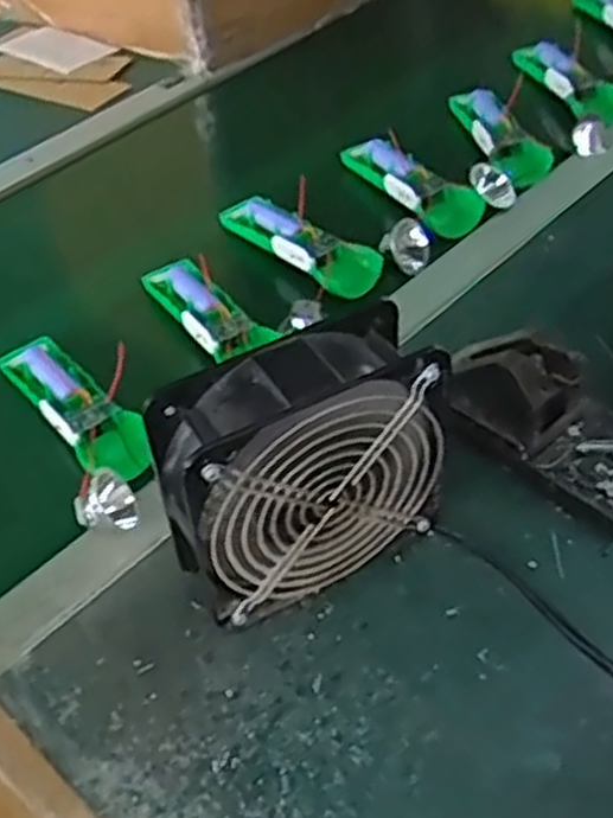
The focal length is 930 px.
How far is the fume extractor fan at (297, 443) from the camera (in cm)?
51.1
